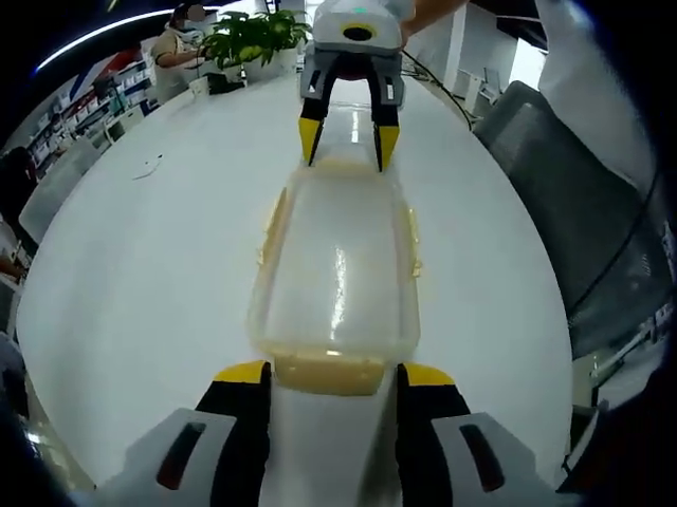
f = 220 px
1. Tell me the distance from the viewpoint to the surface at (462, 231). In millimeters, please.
Around 186 mm.
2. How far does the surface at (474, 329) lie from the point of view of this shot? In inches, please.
Around 5.4 in.
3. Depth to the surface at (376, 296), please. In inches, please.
Around 5.7 in.
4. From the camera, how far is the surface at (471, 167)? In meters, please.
Around 0.252 m.
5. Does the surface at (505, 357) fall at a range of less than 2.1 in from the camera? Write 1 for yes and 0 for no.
0
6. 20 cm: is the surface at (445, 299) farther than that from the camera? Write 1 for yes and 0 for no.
0
